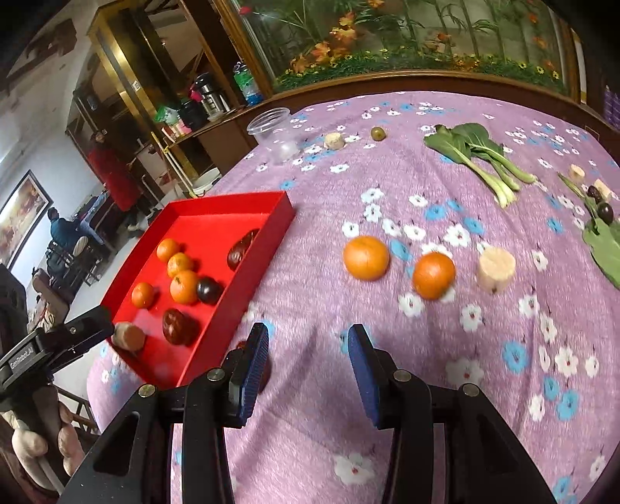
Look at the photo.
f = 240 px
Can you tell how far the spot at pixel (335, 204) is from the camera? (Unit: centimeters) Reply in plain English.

The spot at pixel (335, 204) sits about 26.1 cm away.

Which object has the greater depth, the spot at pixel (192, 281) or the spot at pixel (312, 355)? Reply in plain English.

Farther: the spot at pixel (192, 281)

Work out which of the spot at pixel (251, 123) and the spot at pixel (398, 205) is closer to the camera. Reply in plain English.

the spot at pixel (398, 205)

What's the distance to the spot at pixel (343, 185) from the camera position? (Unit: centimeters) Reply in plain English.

The depth is 28.0 cm.

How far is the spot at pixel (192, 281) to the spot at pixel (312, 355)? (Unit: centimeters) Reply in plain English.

The distance is about 14.2 cm.

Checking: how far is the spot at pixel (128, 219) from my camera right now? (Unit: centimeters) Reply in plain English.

Depth: 310.6 cm.

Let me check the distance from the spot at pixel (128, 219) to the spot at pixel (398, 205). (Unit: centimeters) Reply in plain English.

I'd say 428.0 cm.

